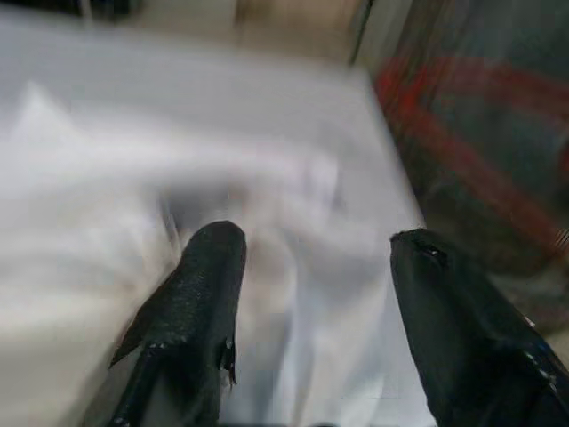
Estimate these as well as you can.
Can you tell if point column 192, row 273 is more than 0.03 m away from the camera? Yes
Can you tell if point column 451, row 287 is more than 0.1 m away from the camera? No
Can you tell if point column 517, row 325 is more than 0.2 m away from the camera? No
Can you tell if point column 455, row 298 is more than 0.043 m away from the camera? Yes
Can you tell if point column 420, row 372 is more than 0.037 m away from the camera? Yes
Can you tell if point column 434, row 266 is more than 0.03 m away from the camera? Yes
